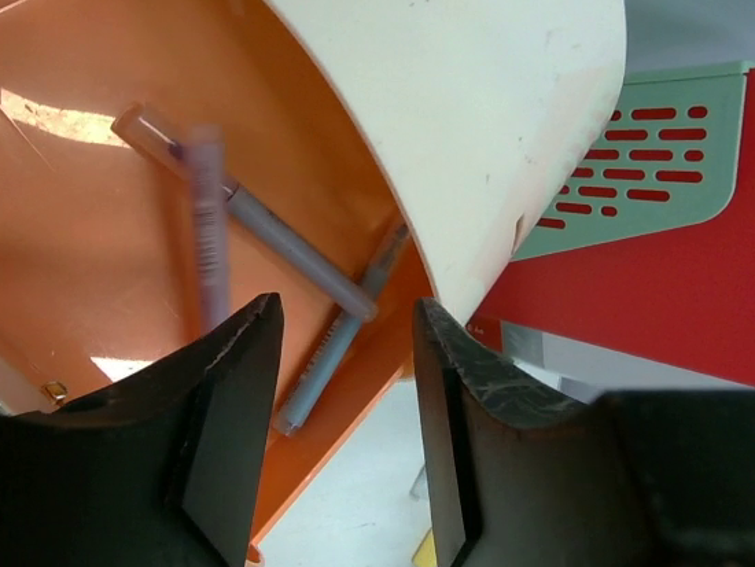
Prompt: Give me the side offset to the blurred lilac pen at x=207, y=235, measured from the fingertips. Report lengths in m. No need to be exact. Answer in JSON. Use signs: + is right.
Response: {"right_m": -0.05}

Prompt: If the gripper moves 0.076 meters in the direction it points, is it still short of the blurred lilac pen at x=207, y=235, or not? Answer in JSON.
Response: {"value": false}

